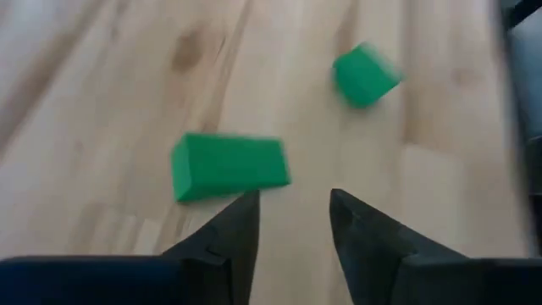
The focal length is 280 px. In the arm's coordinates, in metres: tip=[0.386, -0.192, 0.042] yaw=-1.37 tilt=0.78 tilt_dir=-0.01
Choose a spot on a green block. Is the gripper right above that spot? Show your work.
Green block: at (224, 164)
Where the gripper would land: (271, 225)
Gap right in the picture ≈ -0.030 m
Gap up in the picture ≈ 0.030 m
Picture right, in the arm's axes = (cos(yaw), sin(yaw)) = (cos(-1.37), sin(-1.37)) = (0.199, -0.980)
Picture up, in the arm's axes = (-sin(yaw), cos(yaw)) = (0.980, 0.199)
Move = gap right · picture right + gap up · picture up = -0.030 · (0.199, -0.980) + 0.030 · (0.980, 0.199) = (0.023, 0.035) m
New position = tip + move = (0.386, -0.192) + (0.023, 0.035) = (0.409, -0.157) m
Distance to move = √(0.023² + 0.035²) = 0.042 m
Lined up (within 0.02 m)? 0.042 ≥ 0.02, so no
